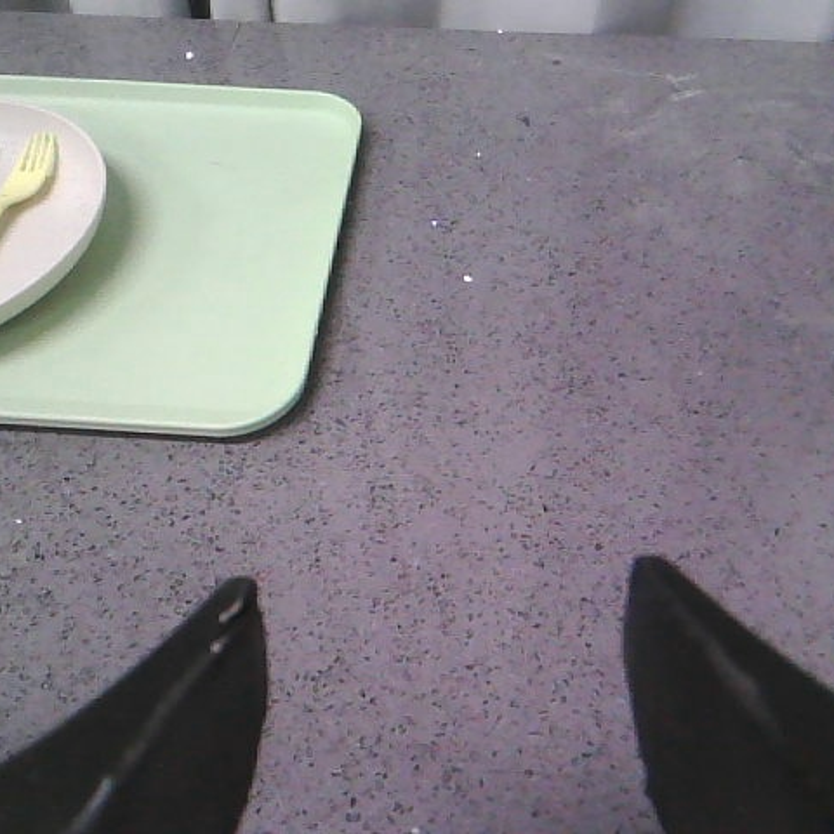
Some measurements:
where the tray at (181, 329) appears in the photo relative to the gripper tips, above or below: above
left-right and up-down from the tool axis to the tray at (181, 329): 12.9 centimeters to the left / 4.5 centimeters down
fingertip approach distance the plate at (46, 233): 36.3 centimeters
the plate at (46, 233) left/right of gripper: left
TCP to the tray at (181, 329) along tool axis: 30.3 centimeters
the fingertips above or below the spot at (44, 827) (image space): above
